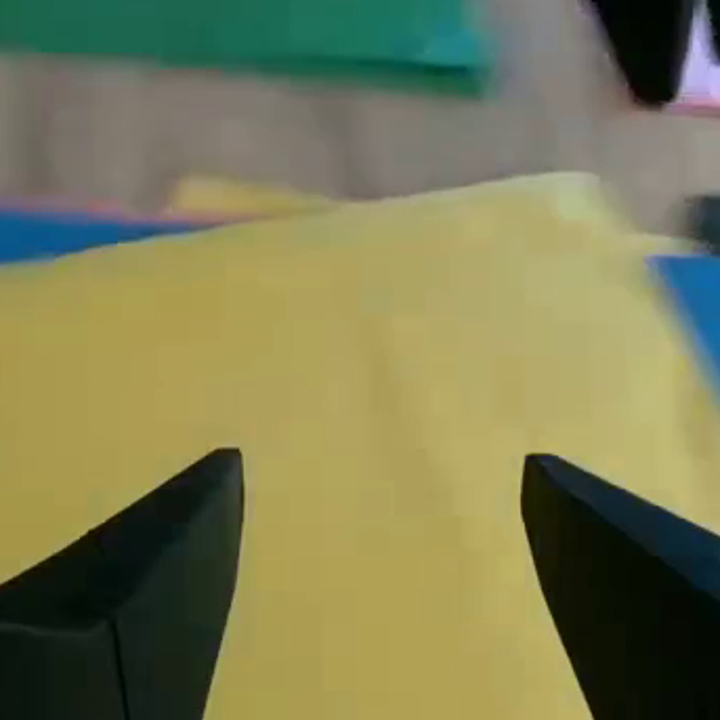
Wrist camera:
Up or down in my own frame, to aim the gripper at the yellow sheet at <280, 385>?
Down.
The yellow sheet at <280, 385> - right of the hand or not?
Nope.
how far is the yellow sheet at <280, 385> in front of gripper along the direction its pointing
Approximately 0.100 m.
